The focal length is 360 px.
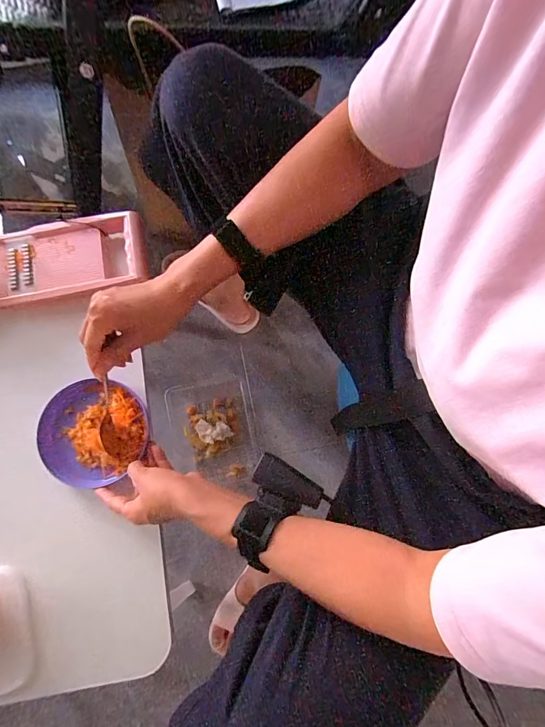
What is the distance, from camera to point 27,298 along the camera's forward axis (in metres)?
0.492

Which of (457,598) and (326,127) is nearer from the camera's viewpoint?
(457,598)

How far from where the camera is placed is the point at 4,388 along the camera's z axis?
512 millimetres

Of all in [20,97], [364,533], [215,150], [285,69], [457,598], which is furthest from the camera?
[20,97]

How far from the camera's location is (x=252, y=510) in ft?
1.043

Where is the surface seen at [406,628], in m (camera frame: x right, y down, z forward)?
(0.093, 0.186, 0.230)

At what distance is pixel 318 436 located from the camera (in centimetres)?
75.0

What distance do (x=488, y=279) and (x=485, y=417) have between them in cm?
8.4

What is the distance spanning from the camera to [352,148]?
357 millimetres

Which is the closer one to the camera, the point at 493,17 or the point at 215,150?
the point at 493,17

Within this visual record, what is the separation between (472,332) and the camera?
23.7 cm

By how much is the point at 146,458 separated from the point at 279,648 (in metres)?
0.253

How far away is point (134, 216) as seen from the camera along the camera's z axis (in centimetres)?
51.9

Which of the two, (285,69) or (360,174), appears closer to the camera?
(360,174)

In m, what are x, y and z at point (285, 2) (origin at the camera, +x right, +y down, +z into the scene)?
(0.018, -0.511, 0.604)

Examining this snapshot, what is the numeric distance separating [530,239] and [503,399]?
0.289 ft

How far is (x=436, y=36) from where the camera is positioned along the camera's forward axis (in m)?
0.249

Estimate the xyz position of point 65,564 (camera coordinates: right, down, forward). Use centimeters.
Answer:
(-26.4, 26.0, 42.8)

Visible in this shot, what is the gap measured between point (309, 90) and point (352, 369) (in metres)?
0.487

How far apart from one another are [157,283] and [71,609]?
396 millimetres

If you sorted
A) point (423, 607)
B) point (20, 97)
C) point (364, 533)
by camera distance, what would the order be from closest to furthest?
point (423, 607), point (364, 533), point (20, 97)

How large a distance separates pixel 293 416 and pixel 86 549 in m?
0.450

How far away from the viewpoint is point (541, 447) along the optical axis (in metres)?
0.198
